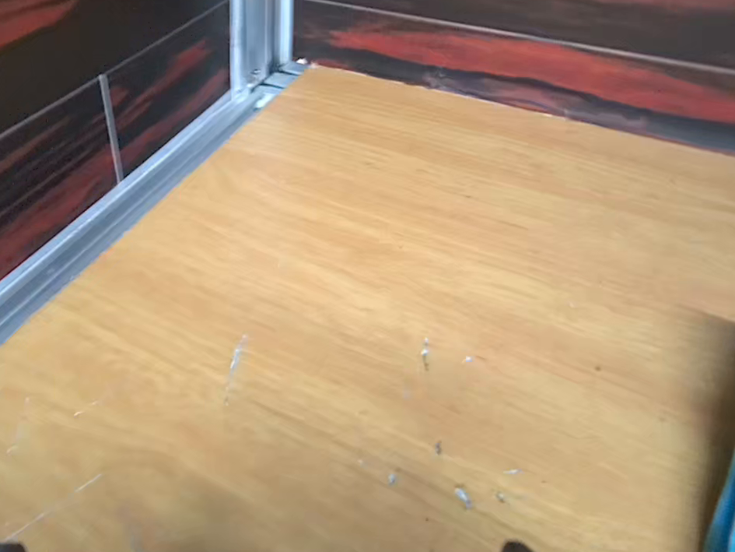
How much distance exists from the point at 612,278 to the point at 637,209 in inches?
2.77

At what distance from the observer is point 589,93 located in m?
0.45

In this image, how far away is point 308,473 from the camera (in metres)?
0.20

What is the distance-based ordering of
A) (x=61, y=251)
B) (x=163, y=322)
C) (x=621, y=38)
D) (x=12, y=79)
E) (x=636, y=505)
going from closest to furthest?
1. (x=636, y=505)
2. (x=163, y=322)
3. (x=12, y=79)
4. (x=61, y=251)
5. (x=621, y=38)

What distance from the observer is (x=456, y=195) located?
34.1cm

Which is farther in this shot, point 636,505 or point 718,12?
point 718,12

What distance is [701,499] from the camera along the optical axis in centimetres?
22.1

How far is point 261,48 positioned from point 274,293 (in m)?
0.31

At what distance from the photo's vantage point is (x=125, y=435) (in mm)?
193

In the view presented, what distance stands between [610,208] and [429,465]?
21.1cm

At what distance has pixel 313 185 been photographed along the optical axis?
0.33 meters

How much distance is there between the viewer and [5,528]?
0.16 m

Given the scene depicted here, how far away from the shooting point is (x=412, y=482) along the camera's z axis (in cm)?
20.2

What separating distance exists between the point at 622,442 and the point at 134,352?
0.666 ft

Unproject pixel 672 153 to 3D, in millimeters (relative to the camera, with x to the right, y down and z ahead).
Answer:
(196, -77, 406)

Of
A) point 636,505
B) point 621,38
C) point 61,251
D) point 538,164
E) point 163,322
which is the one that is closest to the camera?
point 636,505

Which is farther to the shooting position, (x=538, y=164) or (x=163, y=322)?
(x=538, y=164)

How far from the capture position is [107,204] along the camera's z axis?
0.36 meters

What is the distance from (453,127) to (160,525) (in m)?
0.32

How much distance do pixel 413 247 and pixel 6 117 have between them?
9.48 inches

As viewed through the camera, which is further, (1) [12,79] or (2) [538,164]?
(2) [538,164]

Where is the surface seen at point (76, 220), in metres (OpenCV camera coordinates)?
(-0.208, -0.037, 0.340)

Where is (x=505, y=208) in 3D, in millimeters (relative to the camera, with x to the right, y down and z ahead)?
(78, -38, 338)
